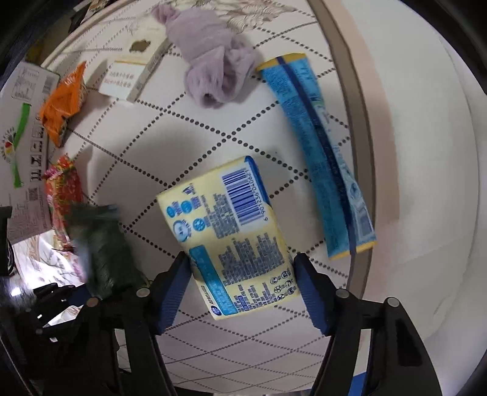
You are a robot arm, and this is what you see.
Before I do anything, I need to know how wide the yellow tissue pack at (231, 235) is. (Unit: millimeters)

54 millimeters.

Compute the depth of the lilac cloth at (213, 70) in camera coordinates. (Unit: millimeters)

98 millimeters.

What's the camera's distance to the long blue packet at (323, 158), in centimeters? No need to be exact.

11 centimeters.

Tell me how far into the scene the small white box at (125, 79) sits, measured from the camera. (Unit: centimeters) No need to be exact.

12 centimeters.

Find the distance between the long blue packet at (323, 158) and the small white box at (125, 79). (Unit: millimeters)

189 millimeters.

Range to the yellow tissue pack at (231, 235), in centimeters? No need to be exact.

10 centimeters.

